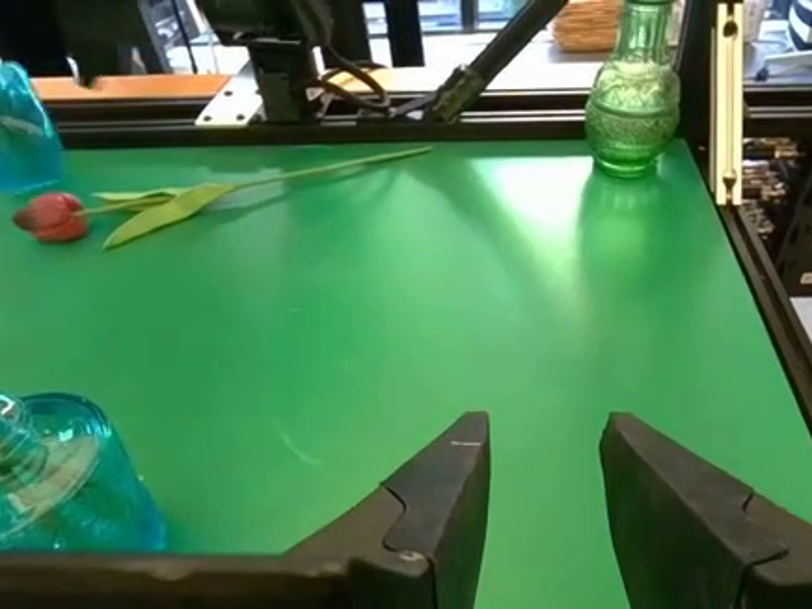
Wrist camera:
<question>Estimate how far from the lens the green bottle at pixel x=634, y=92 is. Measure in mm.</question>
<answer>462 millimetres</answer>
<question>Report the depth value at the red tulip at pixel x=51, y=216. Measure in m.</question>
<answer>0.444 metres</answer>
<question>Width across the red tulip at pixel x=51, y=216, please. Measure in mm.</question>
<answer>45 millimetres</answer>
